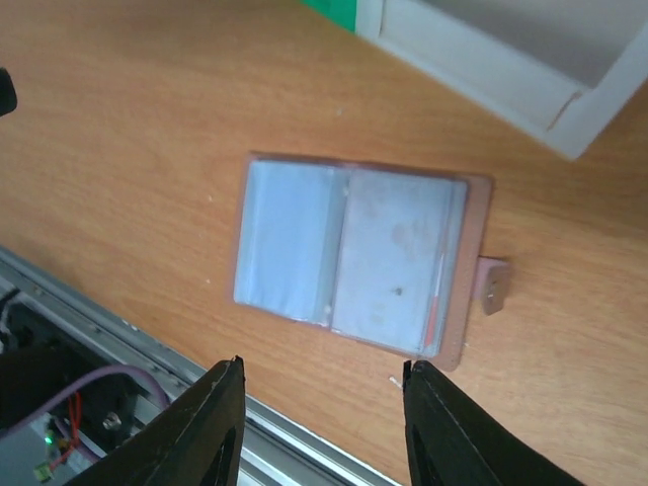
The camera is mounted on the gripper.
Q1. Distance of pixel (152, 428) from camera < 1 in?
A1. no

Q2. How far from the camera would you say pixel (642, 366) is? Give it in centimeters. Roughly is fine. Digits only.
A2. 18

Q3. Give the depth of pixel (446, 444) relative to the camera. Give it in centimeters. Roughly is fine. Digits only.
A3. 7

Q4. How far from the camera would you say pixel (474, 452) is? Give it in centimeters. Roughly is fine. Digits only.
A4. 6

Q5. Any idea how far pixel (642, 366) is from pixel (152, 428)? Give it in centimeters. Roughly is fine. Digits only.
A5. 21

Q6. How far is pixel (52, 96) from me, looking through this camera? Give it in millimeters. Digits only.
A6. 379

